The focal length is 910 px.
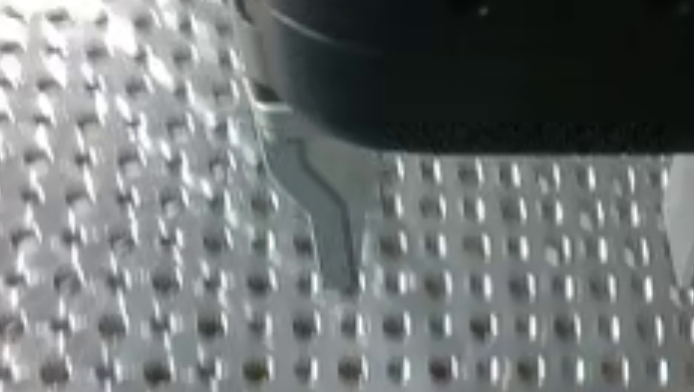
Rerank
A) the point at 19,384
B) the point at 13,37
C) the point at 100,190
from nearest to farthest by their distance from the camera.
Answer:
the point at 19,384 < the point at 100,190 < the point at 13,37

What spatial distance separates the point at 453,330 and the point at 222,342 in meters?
0.071

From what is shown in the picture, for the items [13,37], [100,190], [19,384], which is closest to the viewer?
[19,384]

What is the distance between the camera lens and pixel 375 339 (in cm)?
28.5

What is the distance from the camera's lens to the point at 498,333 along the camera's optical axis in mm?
288

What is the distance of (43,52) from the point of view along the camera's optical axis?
1.078ft

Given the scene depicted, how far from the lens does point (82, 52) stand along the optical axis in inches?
13.00

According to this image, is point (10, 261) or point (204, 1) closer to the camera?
point (10, 261)

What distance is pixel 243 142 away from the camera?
1.041 ft

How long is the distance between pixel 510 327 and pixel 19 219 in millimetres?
158

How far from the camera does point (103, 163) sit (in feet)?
1.014

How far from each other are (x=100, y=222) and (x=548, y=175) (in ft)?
0.497

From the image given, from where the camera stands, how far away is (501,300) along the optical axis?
294 mm

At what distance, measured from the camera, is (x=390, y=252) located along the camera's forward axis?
302 mm

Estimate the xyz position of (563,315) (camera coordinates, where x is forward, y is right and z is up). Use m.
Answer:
(0.293, 0.071, -0.039)

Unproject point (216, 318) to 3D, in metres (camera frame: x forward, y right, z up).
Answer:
(0.286, -0.040, -0.038)

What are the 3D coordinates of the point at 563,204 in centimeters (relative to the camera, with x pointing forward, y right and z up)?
(31.3, 7.6, -0.3)

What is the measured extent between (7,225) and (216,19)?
104 mm

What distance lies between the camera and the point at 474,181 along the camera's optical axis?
1.038 ft

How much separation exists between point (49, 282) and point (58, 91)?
0.071m

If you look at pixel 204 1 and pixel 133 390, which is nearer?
pixel 133 390

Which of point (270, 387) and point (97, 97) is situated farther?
point (97, 97)

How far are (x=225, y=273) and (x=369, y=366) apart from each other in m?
0.054
